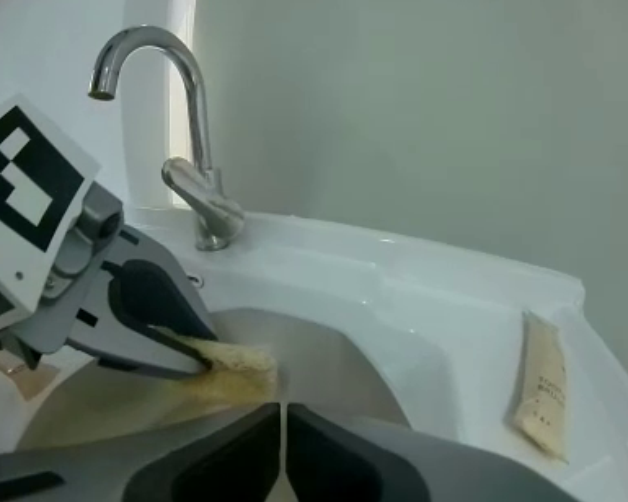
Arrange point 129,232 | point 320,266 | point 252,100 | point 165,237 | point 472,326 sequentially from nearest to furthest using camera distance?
1. point 129,232
2. point 472,326
3. point 320,266
4. point 165,237
5. point 252,100

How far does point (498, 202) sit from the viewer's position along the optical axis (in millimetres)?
367

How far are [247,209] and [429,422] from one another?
47.1 cm

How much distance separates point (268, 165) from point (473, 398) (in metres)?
0.462

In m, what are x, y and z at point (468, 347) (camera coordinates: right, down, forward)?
(0.146, 0.086, 0.201)

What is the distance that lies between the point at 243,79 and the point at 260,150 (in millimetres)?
147

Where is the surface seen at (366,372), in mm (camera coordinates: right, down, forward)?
(41, 91, 172)

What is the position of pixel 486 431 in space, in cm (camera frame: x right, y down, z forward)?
(11.8, 11.5, 12.2)

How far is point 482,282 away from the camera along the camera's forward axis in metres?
0.274

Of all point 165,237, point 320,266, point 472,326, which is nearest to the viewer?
point 472,326

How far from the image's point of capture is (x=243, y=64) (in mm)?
409

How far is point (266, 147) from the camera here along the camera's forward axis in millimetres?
451

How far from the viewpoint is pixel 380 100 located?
37.3 centimetres

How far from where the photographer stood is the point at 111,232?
112mm

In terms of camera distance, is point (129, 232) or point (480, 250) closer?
point (129, 232)

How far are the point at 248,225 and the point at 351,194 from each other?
0.645ft

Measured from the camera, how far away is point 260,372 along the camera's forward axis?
0.151m

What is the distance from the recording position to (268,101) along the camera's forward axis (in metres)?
0.422

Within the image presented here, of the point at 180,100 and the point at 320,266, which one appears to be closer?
the point at 320,266

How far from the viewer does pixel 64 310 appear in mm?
84

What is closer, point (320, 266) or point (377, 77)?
point (320, 266)

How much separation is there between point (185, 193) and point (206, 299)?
13.1cm

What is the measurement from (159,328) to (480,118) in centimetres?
50.5
